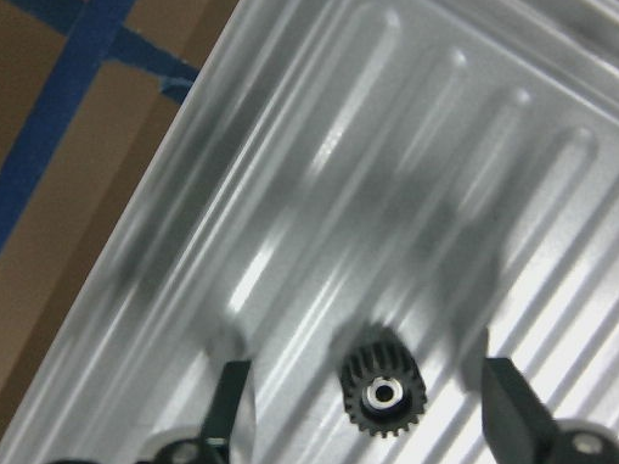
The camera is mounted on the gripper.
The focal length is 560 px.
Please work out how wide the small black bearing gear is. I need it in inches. about 0.8 inches
